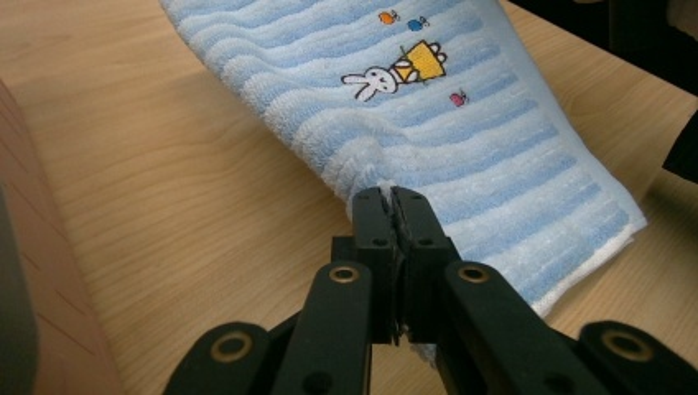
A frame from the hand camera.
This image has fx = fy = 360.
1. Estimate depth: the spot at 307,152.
Somewhere near 0.141 m.
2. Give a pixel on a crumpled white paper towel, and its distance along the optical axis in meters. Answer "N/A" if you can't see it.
N/A
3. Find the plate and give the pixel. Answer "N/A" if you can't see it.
N/A
